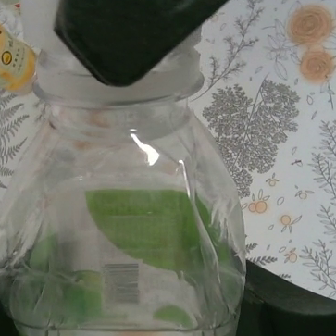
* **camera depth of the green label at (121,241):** 7cm
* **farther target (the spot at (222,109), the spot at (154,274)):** The spot at (222,109)
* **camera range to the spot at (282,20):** 38cm
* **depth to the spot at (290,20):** 37cm
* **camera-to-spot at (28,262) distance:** 7cm
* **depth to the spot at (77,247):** 7cm
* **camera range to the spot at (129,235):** 7cm
